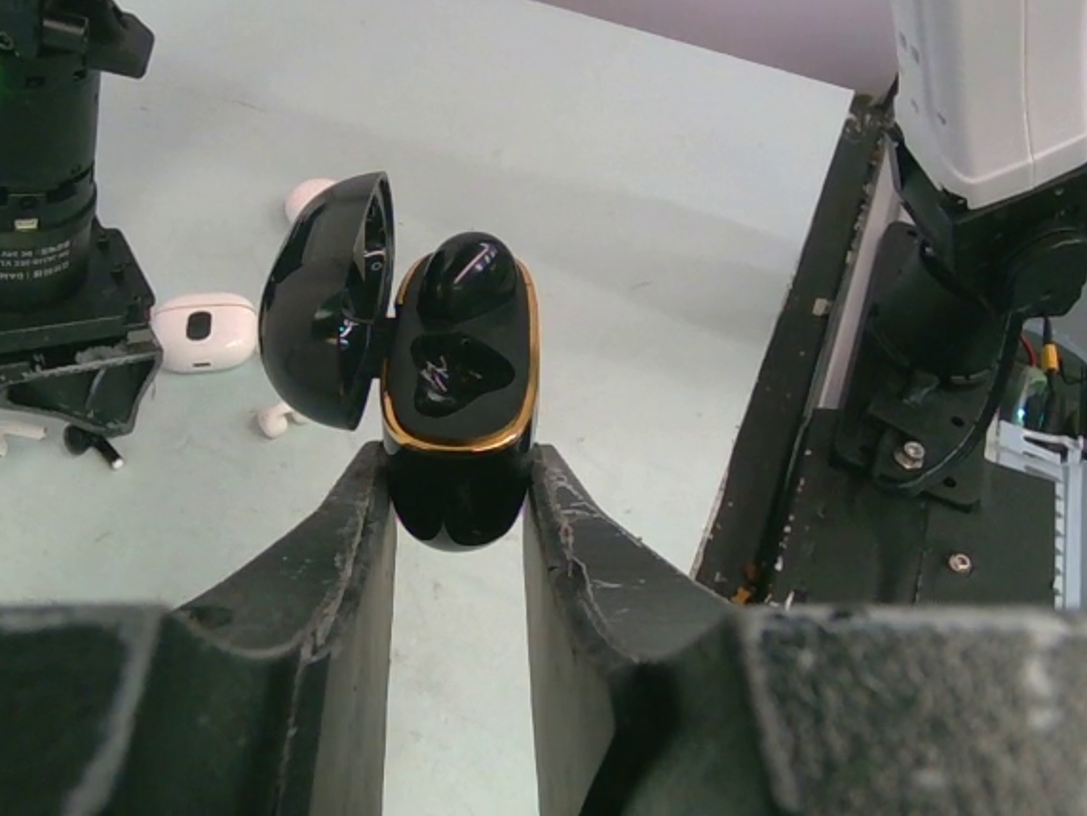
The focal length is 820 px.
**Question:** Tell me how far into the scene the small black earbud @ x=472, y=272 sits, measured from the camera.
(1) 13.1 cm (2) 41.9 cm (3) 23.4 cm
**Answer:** 1

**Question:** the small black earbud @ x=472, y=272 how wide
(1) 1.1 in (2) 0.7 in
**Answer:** 2

